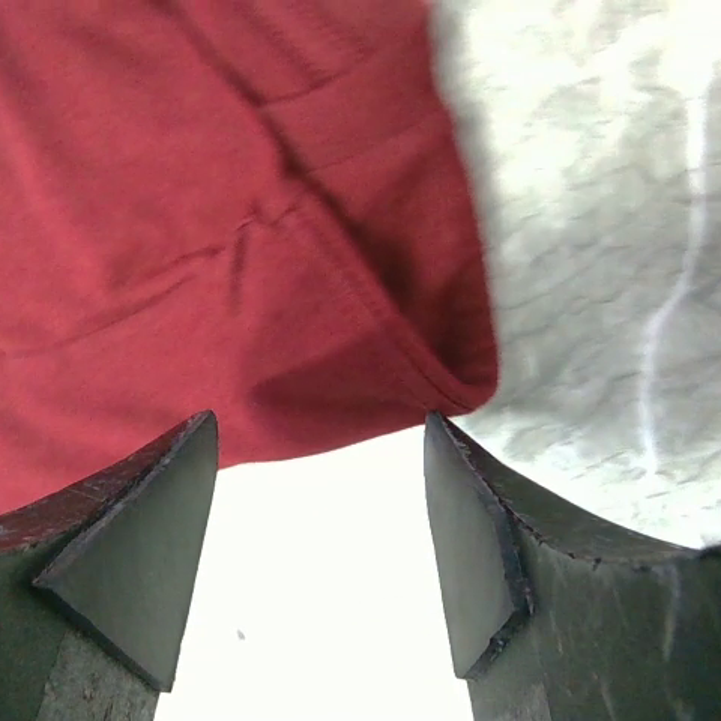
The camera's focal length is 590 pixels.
Still short of the maroon cloth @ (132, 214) after the jaws advance 130 mm straight ahead? Write 1 for yes and 0 for no. 0
Where does the maroon cloth sit laterally compared with the fingertips in millimeters? left 55
